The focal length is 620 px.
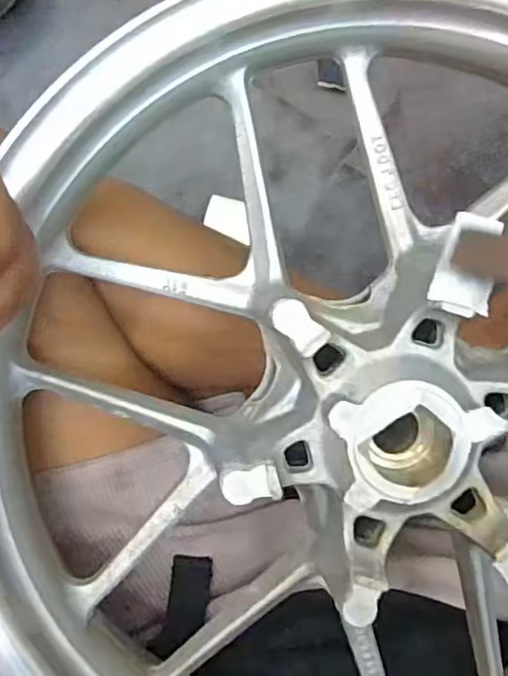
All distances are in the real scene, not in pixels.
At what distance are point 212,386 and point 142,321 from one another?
0.07 metres

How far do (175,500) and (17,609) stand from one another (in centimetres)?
7.8

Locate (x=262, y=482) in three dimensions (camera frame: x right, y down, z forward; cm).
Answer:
(0.2, 5.3, 23.9)

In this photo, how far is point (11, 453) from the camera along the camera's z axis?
0.27 m

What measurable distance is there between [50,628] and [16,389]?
0.10 m

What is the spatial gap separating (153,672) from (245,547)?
0.10 m

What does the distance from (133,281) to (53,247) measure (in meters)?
0.04

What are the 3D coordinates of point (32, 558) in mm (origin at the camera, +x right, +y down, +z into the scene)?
(-99, 97, 278)

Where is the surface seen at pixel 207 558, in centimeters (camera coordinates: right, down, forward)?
(-2.9, 12.7, 37.4)

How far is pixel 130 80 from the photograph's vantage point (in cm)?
24.2

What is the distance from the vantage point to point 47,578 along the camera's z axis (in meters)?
0.28

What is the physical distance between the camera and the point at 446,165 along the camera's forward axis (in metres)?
0.50

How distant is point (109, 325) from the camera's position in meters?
0.34

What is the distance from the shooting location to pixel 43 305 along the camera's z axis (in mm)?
305

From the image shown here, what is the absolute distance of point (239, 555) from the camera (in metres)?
0.38

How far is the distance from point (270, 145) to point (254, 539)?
0.957 ft

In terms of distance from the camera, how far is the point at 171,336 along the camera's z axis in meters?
0.37

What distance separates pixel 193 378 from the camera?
39.2 centimetres
